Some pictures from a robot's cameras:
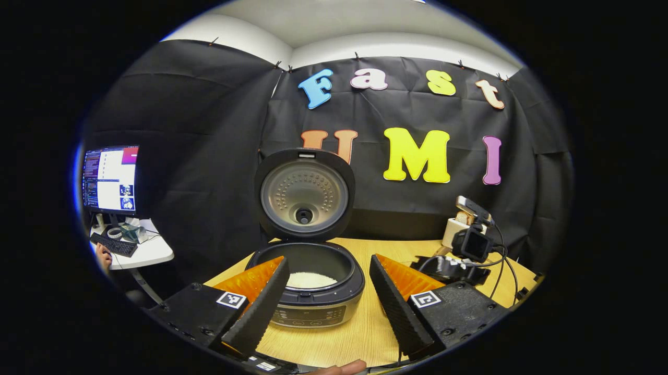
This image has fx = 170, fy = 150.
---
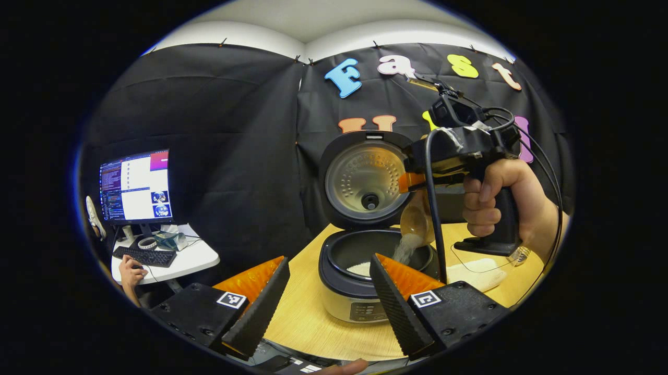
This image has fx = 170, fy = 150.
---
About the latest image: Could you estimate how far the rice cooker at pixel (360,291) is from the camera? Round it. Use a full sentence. The rice cooker at pixel (360,291) is at a depth of 18 cm.
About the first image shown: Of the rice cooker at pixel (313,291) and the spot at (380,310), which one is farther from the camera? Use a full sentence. As for the spot at (380,310) and the rice cooker at pixel (313,291), the farther away is the spot at (380,310).
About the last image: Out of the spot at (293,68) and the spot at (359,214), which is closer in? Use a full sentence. The spot at (293,68) and the spot at (359,214) differ in depth, and the closer of them is the spot at (359,214).
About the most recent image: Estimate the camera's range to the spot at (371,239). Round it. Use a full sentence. The camera sees the spot at (371,239) at a depth of 36 cm.
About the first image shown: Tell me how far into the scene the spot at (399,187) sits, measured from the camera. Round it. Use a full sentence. Relative to the camera, the spot at (399,187) sits at a depth of 73 cm.
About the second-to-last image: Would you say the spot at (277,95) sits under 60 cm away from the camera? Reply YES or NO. NO
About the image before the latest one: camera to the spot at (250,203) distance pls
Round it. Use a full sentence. In camera coordinates, the spot at (250,203) has a depth of 91 cm.
